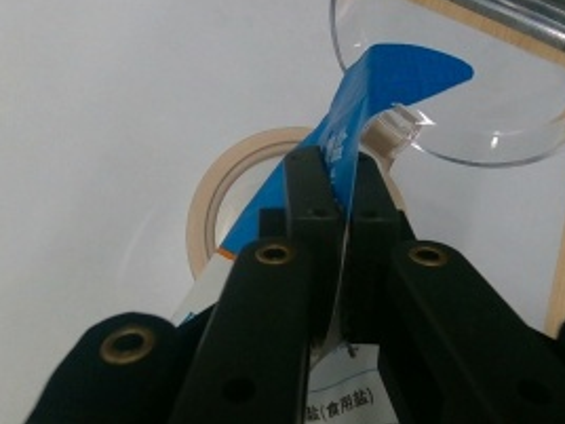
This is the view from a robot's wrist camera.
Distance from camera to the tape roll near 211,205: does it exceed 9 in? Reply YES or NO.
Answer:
NO
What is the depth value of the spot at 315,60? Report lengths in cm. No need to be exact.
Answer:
Close to 28 cm.
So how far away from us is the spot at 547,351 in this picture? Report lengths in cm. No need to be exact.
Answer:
Roughly 6 cm from the viewpoint.
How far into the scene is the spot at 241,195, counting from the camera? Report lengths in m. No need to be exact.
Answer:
Around 0.17 m.
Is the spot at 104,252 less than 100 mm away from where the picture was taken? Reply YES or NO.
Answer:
NO
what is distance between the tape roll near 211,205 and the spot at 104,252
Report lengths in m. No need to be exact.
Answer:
0.11 m or so.
